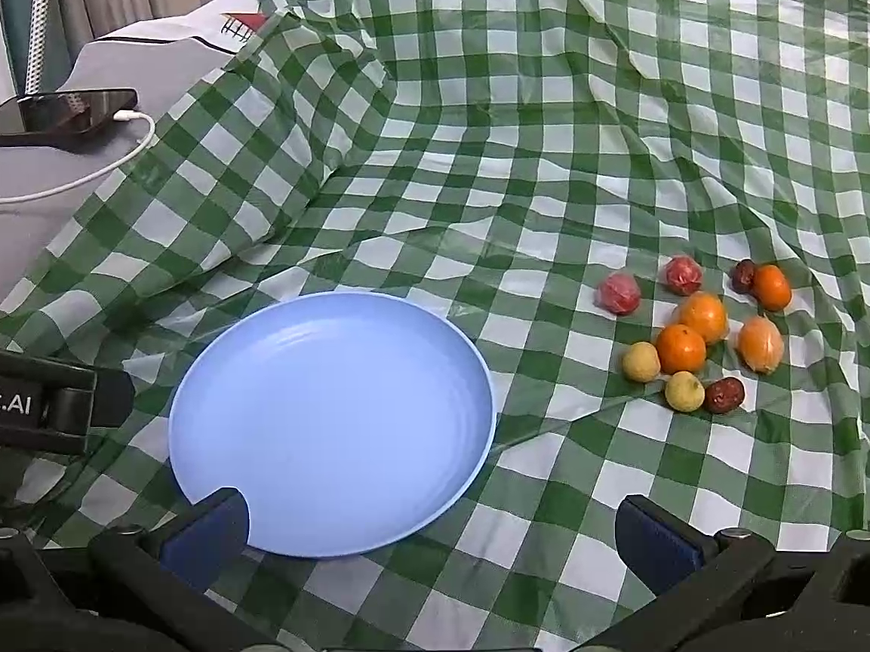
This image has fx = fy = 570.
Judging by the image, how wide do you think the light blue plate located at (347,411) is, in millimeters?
195 mm.
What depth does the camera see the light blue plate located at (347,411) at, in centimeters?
35.1 cm.
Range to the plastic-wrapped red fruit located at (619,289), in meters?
0.410 m.
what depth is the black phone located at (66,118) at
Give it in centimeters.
33.1 cm.
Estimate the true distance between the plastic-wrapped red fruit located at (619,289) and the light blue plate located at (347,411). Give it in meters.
0.221 m.
